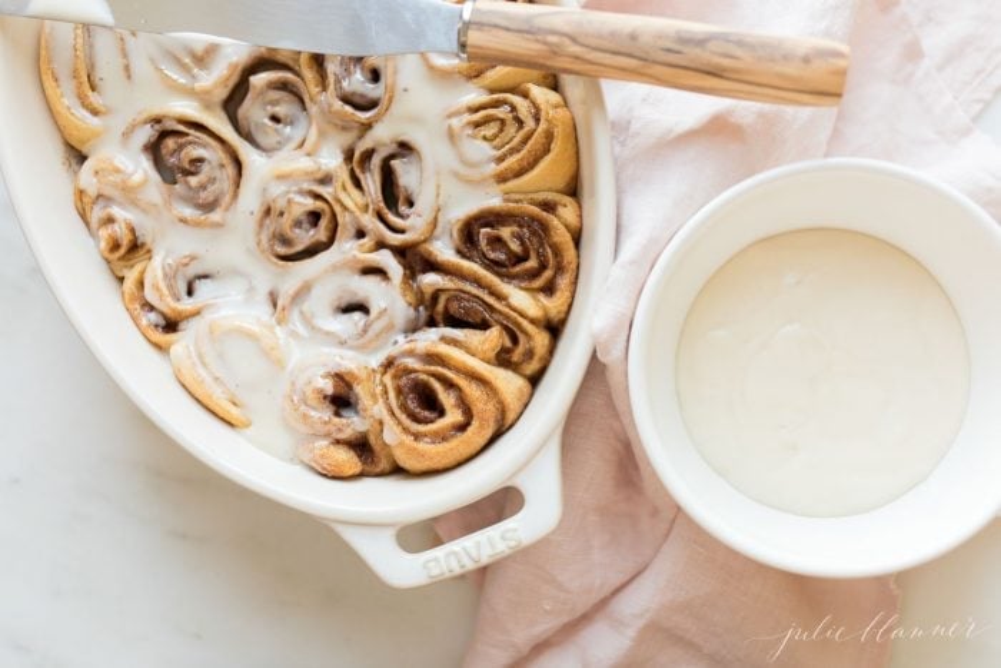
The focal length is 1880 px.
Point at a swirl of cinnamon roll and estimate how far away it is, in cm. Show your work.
Position in the image: (444, 404)
Endpoints: (382, 409), (529, 395)
Size in pixels = sqrt((529 - 382)^2 + (409 - 395)^2) = 148 px
Actual size ≈ 5.6 cm
Distance from the camera = focal length * actual size / size in pixels = 1880 * 5.6 / 148 = 71.1 cm
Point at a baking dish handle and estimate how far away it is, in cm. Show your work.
Position in the image: (475, 542)
Endpoints: (372, 568), (561, 494)
Size in pixels = sqrt((561 - 372)^2 + (568 - 494)^2) = 203 px
Actual size ≈ 7.4 cm
Distance from the camera = focal length * actual size / size in pixels = 1880 * 7.4 / 203 = 68.5 cm
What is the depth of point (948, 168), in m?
0.730
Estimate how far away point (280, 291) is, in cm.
72.6
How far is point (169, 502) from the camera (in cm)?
78.0
